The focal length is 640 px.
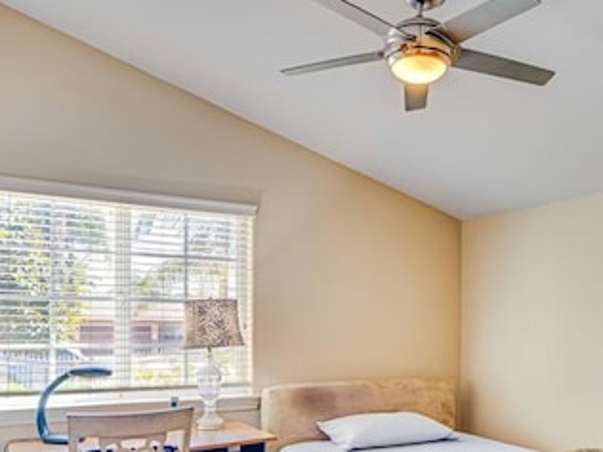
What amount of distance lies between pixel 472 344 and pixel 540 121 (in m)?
2.09

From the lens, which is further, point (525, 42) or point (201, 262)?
point (201, 262)

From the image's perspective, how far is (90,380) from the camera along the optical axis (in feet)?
12.8

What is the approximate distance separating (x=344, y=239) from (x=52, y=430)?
219cm

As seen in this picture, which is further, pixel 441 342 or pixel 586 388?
pixel 441 342

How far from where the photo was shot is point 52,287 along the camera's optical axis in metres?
3.89

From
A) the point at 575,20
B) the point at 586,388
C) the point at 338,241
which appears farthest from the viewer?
the point at 338,241

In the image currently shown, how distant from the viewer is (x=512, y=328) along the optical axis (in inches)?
173

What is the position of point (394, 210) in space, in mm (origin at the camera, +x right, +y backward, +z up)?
(710, -4828, 110)

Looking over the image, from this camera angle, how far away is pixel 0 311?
3764 mm

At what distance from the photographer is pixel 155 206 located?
13.6 feet

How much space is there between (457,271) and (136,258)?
239 cm

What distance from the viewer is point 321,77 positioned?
3.59 meters

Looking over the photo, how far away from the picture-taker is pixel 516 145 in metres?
3.62

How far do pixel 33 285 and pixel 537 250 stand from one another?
123 inches

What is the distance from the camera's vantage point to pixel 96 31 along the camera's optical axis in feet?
12.8

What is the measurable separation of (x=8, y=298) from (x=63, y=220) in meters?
0.53

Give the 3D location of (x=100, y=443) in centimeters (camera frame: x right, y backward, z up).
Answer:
(-84, -280, -93)

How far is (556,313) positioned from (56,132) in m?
3.22

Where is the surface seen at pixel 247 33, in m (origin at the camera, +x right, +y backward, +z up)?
(-0.25, -3.42, 0.95)

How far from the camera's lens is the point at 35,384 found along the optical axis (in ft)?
12.4

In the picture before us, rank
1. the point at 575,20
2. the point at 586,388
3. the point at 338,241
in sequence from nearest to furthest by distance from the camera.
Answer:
the point at 575,20, the point at 586,388, the point at 338,241

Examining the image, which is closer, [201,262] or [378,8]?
[378,8]
